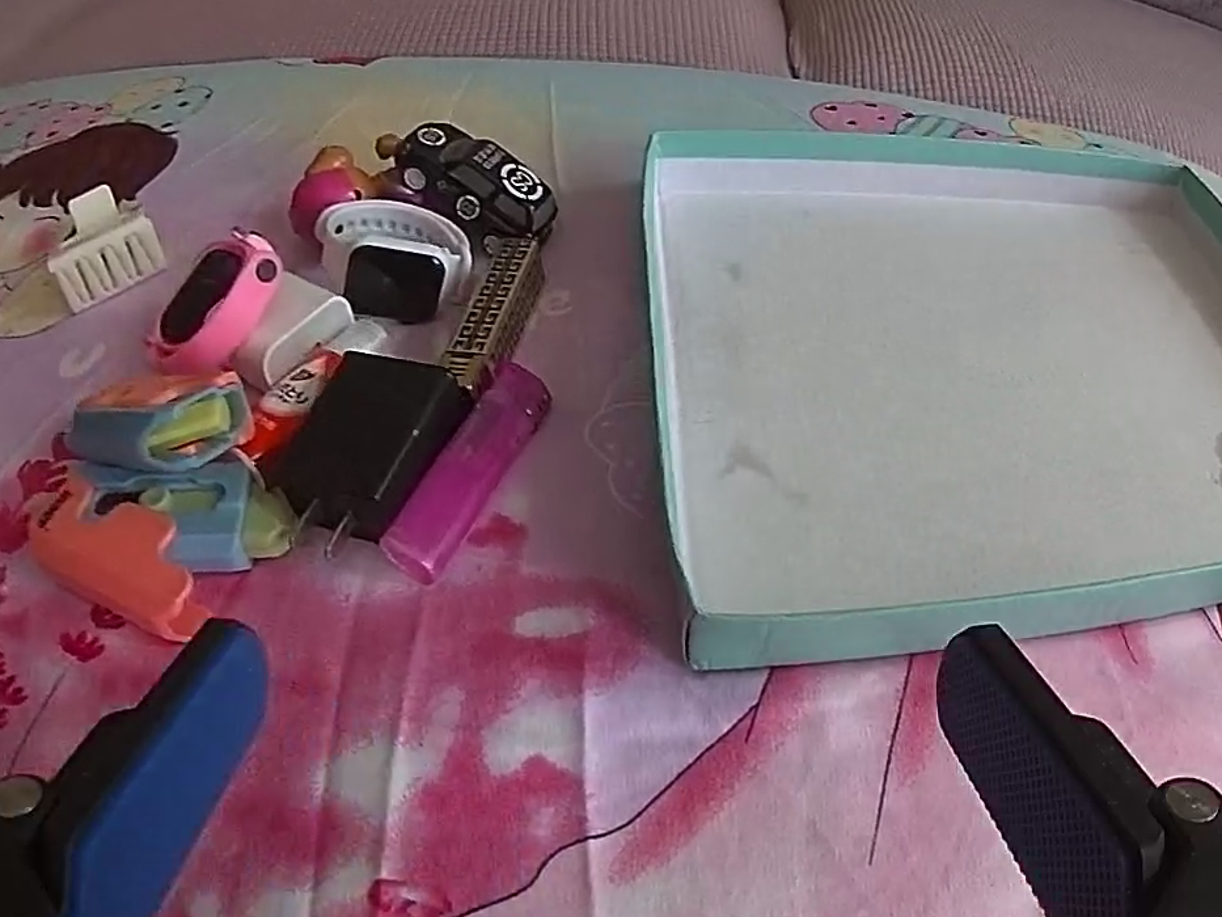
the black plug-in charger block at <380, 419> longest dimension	0.06 metres
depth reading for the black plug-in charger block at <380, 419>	0.23 metres
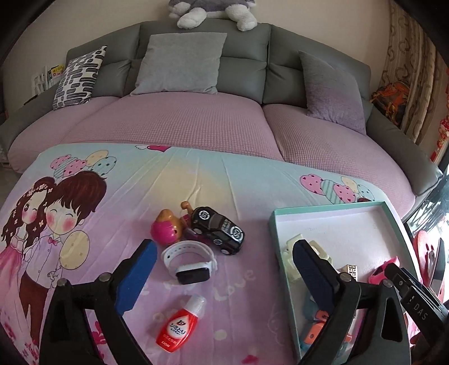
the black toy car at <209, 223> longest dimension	0.07 metres
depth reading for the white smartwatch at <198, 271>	0.16 metres
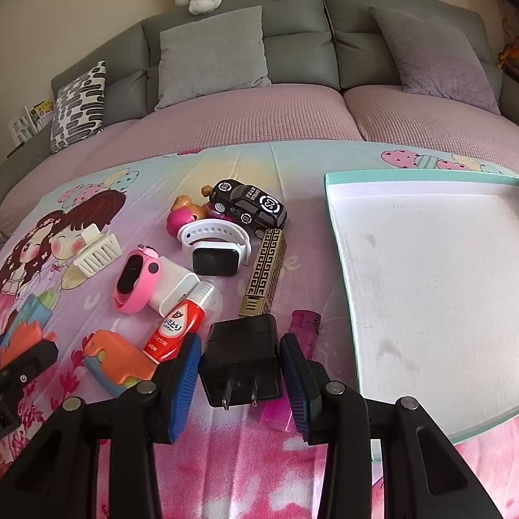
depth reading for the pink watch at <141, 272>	0.18 metres
